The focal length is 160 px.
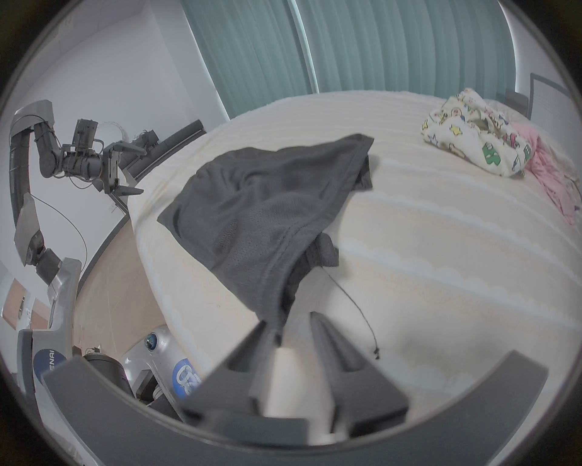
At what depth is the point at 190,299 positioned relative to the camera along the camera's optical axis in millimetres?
135

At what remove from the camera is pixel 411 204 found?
0.452 ft

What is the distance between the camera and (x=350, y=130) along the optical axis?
29.3 centimetres

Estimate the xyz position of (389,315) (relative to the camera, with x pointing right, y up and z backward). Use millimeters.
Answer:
(66, -55, -87)

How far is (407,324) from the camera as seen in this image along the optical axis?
0.260 ft

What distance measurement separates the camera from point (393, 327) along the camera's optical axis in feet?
0.268

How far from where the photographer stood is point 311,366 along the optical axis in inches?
3.19

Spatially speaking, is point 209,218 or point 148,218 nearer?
point 209,218

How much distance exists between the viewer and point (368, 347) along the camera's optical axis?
0.079 meters

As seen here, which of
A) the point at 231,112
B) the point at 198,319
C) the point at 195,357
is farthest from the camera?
the point at 231,112

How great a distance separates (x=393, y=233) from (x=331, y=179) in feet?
0.298

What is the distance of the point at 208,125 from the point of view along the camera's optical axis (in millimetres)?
1876

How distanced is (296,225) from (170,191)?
38.6cm

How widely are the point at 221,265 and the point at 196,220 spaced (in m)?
0.112

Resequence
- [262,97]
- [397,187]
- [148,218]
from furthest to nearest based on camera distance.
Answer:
[262,97]
[148,218]
[397,187]

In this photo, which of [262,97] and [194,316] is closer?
[194,316]

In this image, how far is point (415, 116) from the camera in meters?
0.305

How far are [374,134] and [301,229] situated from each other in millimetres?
273

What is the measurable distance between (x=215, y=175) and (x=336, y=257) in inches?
10.92

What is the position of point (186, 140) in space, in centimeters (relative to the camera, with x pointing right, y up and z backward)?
(-145.5, 130.6, -175.5)

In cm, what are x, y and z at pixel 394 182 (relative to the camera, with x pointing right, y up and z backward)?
(12.6, 6.2, -16.4)

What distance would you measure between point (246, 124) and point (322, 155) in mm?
670

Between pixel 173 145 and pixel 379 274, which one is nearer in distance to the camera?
pixel 379 274
